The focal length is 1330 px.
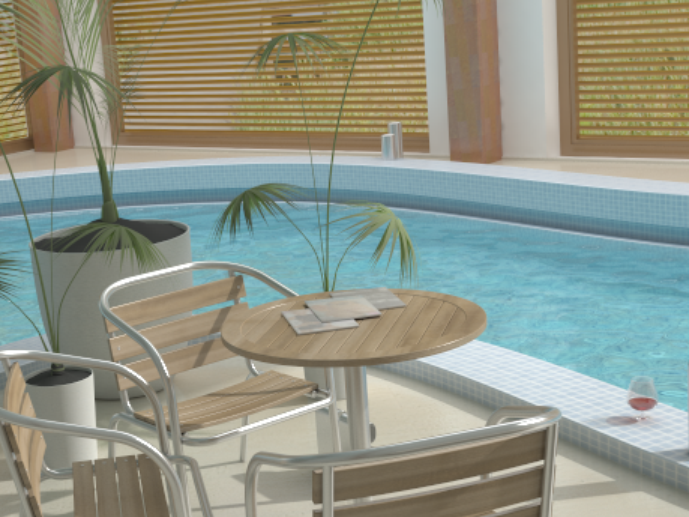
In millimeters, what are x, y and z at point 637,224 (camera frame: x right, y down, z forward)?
(1860, -213, 8803)

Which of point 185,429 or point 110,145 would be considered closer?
point 185,429

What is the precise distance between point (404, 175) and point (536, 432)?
7.53m

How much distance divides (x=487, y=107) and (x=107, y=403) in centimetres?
588

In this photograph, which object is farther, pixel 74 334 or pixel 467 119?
pixel 467 119

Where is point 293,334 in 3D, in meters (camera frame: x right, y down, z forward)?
(-0.13, 0.20, 3.47)

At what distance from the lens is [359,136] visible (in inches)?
467

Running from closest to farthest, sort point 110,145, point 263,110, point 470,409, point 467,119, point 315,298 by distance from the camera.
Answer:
point 315,298
point 470,409
point 467,119
point 263,110
point 110,145

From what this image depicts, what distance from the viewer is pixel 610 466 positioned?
4.38 m

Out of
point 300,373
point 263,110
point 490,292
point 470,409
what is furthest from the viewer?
point 263,110

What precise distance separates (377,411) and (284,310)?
141 cm

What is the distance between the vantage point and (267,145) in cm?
1244

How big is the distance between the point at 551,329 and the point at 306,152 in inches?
211

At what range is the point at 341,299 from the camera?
3752mm

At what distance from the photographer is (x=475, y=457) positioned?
275cm

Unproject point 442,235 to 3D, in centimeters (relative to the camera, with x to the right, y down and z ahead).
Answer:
(67, -16, 935)

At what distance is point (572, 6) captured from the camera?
10.4m

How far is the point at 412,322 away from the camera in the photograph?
3513 millimetres

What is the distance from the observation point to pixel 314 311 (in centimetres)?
364

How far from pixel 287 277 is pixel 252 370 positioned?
158 inches

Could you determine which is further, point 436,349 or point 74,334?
point 74,334

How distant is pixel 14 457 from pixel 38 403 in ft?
4.85

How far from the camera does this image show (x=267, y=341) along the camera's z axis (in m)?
3.41
